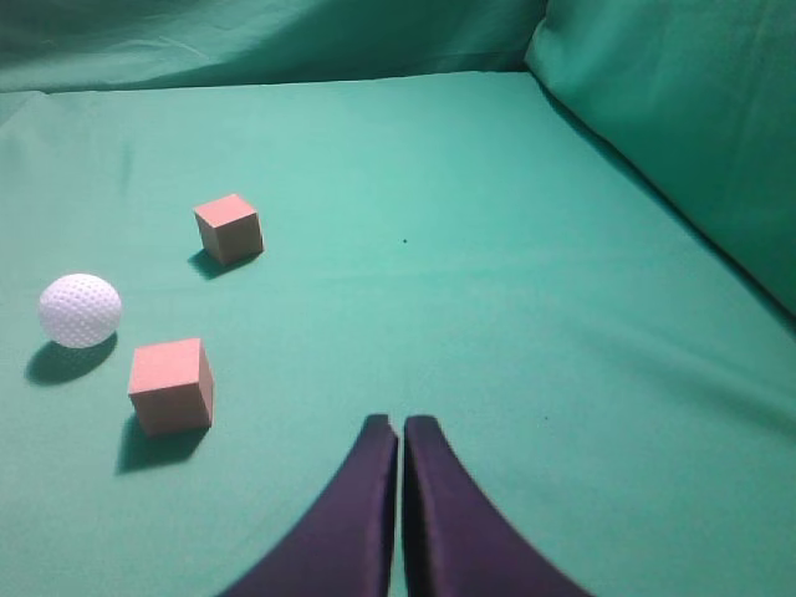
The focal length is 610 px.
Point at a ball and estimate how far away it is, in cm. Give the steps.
Location: (78, 310)
Edge pixels: (80, 274), (80, 348)
Span in the image = 348 - 274 = 74 px
Physical span ≈ 3.9 cm
Distance = focal length × physical span / span in the image = 610 × 3.9 / 74 = 32.1 cm
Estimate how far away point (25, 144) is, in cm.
54.3
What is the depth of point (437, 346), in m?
0.33
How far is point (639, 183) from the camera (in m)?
0.46
